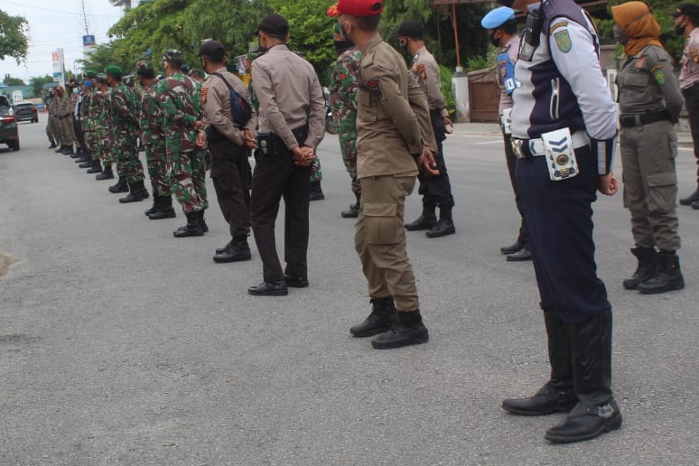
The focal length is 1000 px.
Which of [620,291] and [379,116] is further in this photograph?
[620,291]

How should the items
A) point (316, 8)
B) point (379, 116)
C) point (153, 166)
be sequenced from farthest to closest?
point (316, 8) > point (153, 166) > point (379, 116)

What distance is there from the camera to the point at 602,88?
402cm

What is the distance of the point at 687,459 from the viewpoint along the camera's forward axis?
3.91 metres

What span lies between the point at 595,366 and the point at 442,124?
6029mm

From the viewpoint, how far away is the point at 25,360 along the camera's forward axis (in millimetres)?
5971

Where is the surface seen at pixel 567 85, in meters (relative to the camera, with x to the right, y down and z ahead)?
(0.88, -0.60, 4.08)

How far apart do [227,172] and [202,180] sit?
6.23 ft

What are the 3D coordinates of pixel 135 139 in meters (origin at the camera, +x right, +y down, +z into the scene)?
(-2.98, -1.30, 13.69)

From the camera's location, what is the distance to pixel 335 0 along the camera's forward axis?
35474mm

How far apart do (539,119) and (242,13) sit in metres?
32.8

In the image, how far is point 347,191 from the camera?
13774mm

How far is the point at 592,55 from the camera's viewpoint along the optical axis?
4.04 metres

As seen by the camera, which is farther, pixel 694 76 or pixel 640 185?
pixel 694 76

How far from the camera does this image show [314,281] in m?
7.69

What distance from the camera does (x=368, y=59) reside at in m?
5.46

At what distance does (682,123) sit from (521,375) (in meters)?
16.7

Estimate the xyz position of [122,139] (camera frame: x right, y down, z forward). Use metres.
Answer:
(-3.23, -1.33, 13.96)

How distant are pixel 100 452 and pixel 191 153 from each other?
618 centimetres

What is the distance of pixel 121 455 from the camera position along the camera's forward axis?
13.9ft

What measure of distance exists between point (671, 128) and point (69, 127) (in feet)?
72.0

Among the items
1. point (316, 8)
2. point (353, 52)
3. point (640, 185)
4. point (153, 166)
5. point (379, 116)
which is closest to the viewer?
point (379, 116)

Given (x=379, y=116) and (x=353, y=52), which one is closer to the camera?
(x=379, y=116)
